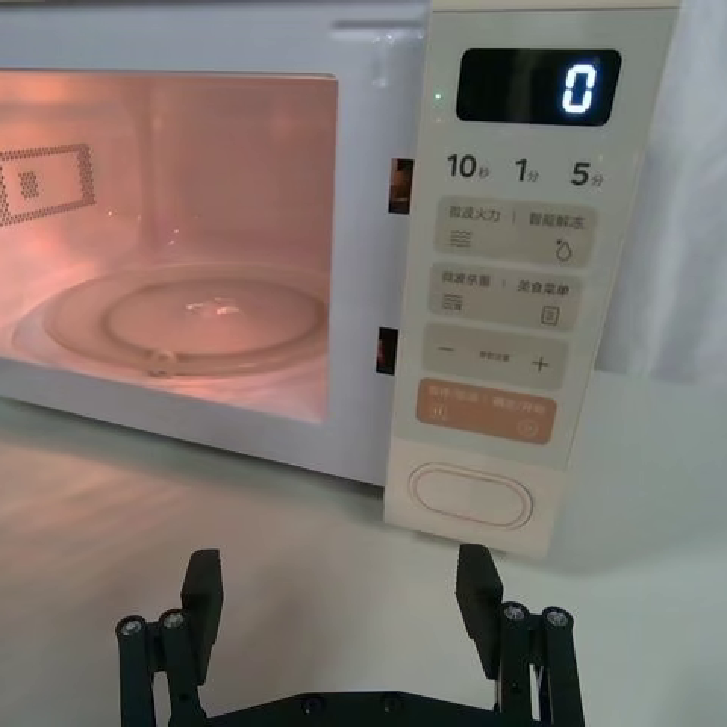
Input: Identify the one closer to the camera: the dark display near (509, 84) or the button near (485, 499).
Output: The dark display is in front.
